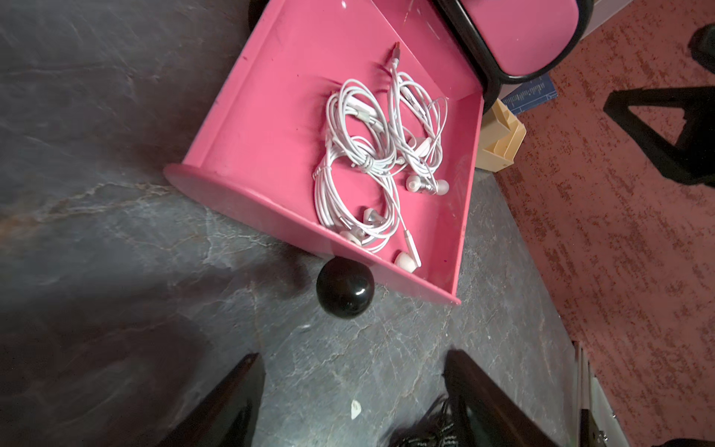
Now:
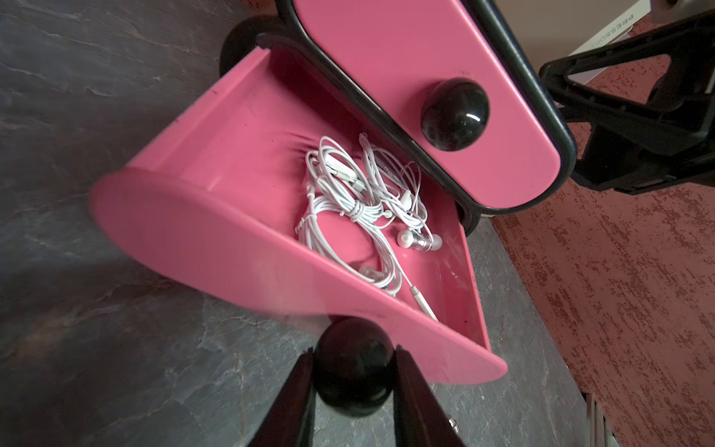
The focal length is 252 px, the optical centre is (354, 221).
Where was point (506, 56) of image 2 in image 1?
moved
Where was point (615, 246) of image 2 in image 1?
[619, 200]
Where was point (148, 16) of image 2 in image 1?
out of view
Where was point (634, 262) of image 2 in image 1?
[635, 215]
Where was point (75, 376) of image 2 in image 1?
[57, 279]
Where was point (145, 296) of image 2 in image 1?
[136, 200]
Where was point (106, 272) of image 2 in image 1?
[85, 168]
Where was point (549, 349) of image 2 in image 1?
[545, 300]
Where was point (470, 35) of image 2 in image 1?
out of view
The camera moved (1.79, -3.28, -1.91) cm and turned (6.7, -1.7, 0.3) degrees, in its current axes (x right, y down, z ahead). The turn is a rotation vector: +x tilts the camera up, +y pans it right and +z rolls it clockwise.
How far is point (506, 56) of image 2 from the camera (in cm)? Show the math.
Match in image 1: it moved, so can't triangulate
Estimated depth: about 11.8 cm
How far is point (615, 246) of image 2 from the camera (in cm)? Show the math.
Match in image 1: (619, 200)
Lens distortion: small
Corrected for the turn = (619, 200) rotated by (-6.7, 1.7, -0.3) degrees = (634, 228)
Disparity in x = 634 - 615 = 19 px
Pixels from centre = 634 - 354 = 280 px
Depth = (focal length * move right - pixels from centre * move ahead) / disparity = (252 * 1.79 - 280 * (-1.91)) / 19 = (451.08 - (-534.8)) / 19 = 985.88 / 19 = 51.9 cm
